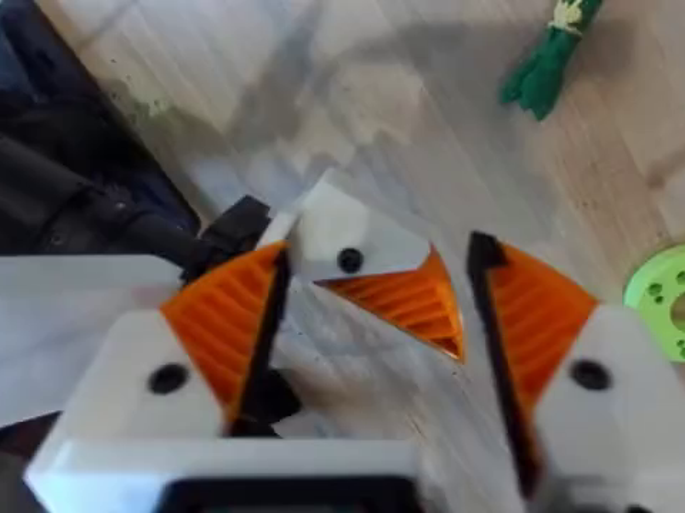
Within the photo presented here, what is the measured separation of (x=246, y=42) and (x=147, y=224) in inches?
7.38

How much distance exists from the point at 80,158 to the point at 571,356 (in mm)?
346

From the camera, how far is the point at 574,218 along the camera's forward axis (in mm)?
368

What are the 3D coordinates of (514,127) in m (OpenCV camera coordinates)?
(0.119, -0.089, 0.355)

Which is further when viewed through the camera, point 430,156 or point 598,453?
point 430,156

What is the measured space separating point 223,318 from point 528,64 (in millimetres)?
275

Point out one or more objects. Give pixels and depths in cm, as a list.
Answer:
- vegetable (552, 57): 31.7 cm

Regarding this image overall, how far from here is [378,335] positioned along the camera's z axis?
41.9cm

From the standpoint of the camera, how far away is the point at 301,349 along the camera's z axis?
0.43m

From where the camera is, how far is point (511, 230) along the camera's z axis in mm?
378

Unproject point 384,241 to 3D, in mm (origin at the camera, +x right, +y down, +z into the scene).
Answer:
(16, -6, 193)

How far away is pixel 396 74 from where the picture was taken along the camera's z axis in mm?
355

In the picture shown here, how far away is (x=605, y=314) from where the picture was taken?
0.13m

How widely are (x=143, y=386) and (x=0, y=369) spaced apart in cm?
7.5

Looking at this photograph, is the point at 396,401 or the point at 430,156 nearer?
the point at 430,156

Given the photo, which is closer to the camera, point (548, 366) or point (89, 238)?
point (548, 366)

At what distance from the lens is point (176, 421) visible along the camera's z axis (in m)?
0.11

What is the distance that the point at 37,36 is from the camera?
1.244 ft
